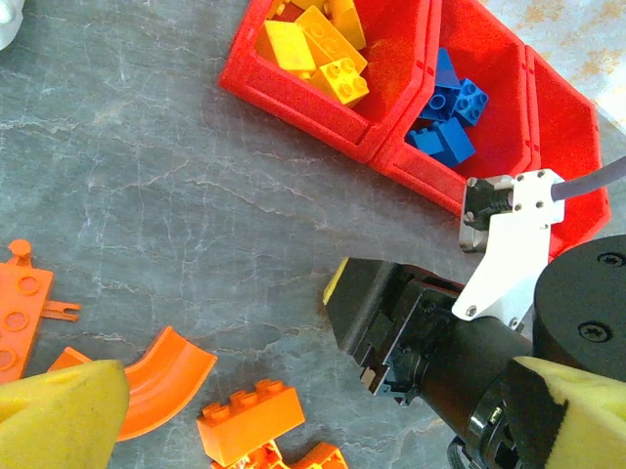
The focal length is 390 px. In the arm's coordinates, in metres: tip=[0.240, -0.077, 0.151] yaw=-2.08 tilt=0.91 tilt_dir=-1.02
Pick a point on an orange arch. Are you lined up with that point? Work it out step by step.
Orange arch: at (172, 370)
Spot straight below the gripper: (182, 368)
Error right in the picture ≈ -0.004 m
Error up in the picture ≈ 0.000 m
Picture right, in the arm's axes = (cos(yaw), sin(yaw)) = (cos(-2.08), sin(-2.08)) = (-0.487, -0.873)
Picture up, in the arm's axes = (-sin(yaw), cos(yaw)) = (0.873, -0.487)
Move = error right × picture right + error up × picture up = -0.004 × (-0.487, -0.873) + 0.000 × (0.873, -0.487) = (0.002, 0.003) m
Goal = tip + move = (0.240, -0.077) + (0.002, 0.003) = (0.242, -0.074) m
Length of the move = √(0.002² + 0.003²) = 0.004 m
Lined up (within 0.02 m)? 0.004 < 0.02, so yes
